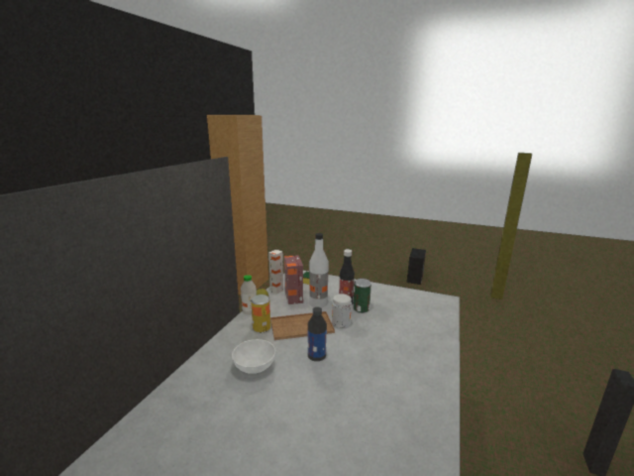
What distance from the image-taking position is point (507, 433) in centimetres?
177.1

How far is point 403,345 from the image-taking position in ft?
3.879

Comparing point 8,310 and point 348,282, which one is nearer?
point 8,310

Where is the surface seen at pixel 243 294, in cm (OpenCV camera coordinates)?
(-28.2, 21.4, 133.1)

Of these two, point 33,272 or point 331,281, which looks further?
point 331,281

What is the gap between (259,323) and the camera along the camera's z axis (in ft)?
4.024

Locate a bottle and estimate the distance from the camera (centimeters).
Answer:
[318, 275], 136.0 centimeters

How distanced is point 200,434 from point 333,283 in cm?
89.3

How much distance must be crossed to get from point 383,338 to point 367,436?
411mm

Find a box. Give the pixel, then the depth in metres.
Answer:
(293,280), 1.399 metres

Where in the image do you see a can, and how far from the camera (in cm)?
(362, 296), 134.5 cm

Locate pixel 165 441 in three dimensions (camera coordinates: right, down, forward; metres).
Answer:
(-0.359, 0.483, 0.828)

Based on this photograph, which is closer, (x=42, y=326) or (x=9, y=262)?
(x=9, y=262)

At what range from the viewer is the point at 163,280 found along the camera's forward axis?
4.654 feet

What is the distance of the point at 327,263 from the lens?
1.366 metres

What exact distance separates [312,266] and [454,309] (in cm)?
59.9

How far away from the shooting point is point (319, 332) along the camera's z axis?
3.503ft

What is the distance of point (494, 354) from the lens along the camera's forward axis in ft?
7.749

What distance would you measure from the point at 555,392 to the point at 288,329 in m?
1.784

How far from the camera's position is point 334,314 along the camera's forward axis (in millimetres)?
1267
